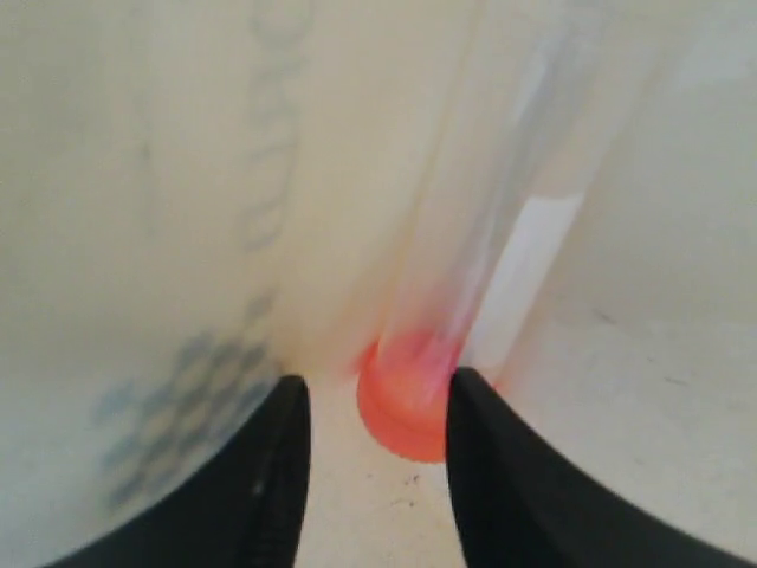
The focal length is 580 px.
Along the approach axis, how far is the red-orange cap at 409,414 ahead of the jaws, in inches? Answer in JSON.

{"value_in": 0.9}

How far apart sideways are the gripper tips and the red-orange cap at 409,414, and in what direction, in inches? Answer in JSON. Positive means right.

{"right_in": 0.4}

